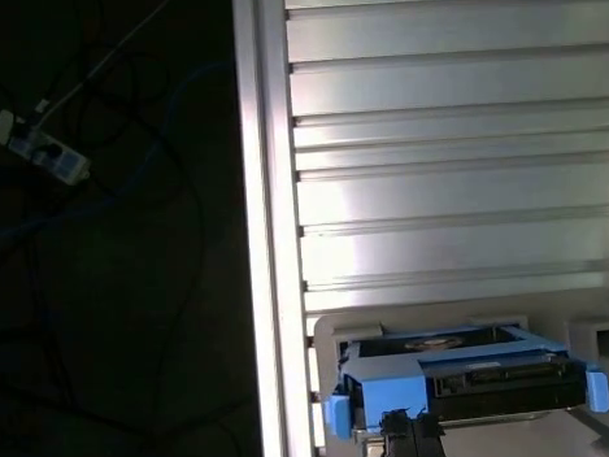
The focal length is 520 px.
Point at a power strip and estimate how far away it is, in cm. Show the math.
Position in the image: (40, 149)
Edge pixels: (33, 163), (48, 136)
Size in pixels = sqrt((48 - 33)^2 + (163 - 136)^2) = 31 px
Real size ≈ 6.9 cm
Distance = focal length * real size / size in pixels = 520 * 6.9 / 31 = 115.7 cm
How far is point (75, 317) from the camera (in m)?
1.142
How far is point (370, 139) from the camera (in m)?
0.369
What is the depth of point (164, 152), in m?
1.157
